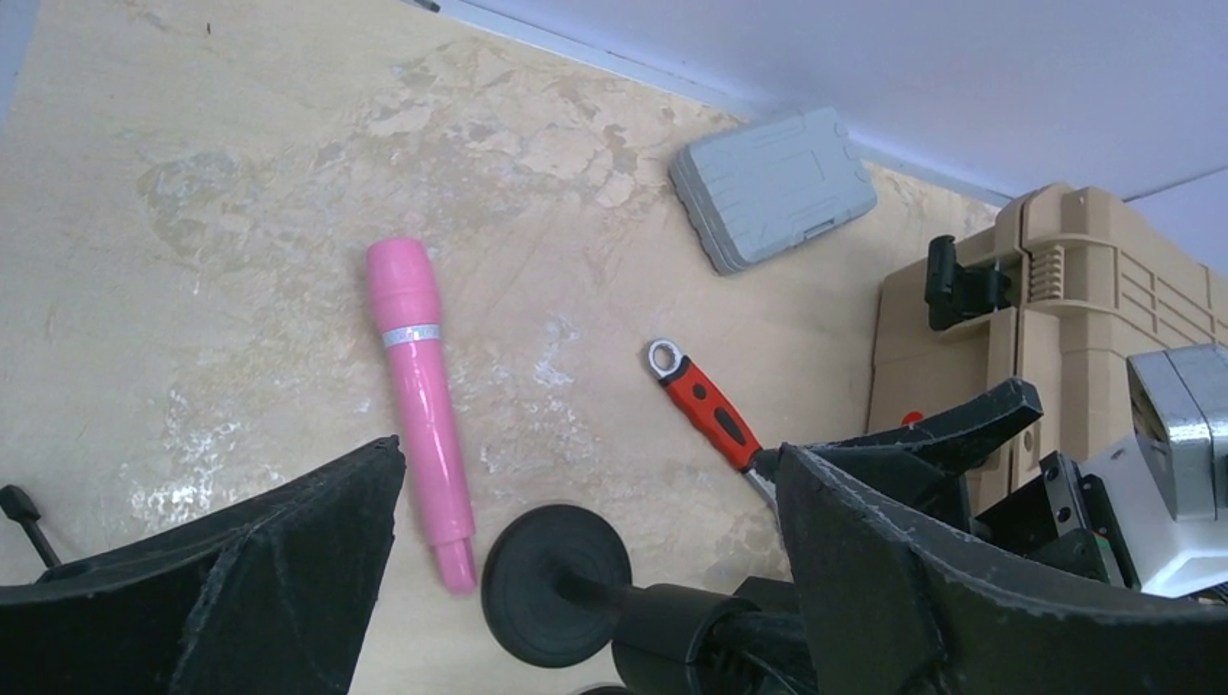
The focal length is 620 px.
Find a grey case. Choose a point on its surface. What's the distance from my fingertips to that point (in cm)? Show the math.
Where the fingertips would meet: pixel (589, 455), depth ≈ 14.8 cm
Grey case: pixel (772, 190), depth ≈ 55.1 cm
Forward = object depth - fingertip depth = 55.1 - 14.8 = 40.3 cm
Right of the fingertips ≈ 14.0 cm
Down from the fingertips ≈ -16.8 cm
Distance = √(forward² + right² + down²) = √(40.3² + 14.0² + (-16.8)²) = 45.9 cm
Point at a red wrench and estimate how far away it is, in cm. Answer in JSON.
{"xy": [707, 404], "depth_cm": 51.4}
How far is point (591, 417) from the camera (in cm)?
48.2
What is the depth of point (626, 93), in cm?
56.2
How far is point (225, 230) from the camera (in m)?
0.40
